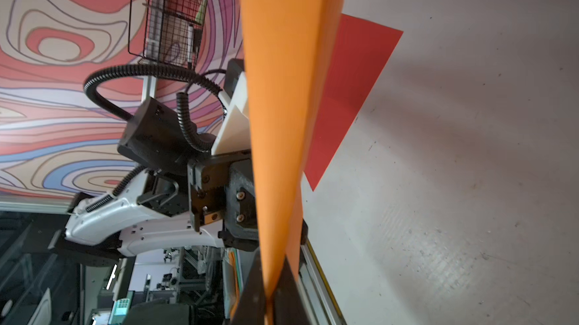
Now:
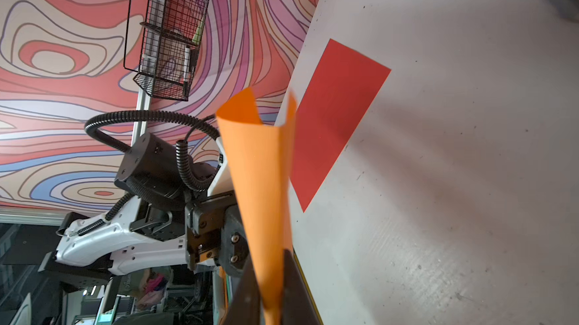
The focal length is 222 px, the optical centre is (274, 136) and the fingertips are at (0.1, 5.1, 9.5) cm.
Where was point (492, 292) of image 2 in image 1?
[523, 247]
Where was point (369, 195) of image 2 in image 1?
[382, 164]
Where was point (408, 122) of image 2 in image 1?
[424, 81]
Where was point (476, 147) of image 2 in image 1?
[501, 96]
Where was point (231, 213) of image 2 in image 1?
[235, 168]
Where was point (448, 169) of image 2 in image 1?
[470, 123]
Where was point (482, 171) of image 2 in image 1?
[510, 121]
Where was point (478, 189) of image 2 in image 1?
[506, 141]
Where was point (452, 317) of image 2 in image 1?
[478, 278]
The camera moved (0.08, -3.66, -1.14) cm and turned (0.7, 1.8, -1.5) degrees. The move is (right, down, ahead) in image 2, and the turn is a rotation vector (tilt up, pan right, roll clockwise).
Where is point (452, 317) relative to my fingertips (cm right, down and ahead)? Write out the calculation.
Match in image 1: (478, 278)
Lens distortion: small, but non-square pixels can throw off triangulation
Depth by eye ≈ 20.9 cm
Right of the camera ≈ 16.9 cm
Down from the camera ≈ 16.0 cm
Offset = (right, down, depth) - fingertips = (16.9, 16.0, 20.9) - (0.1, 5.1, 9.5) = (16.8, 10.9, 11.4) cm
Between the fingers? no
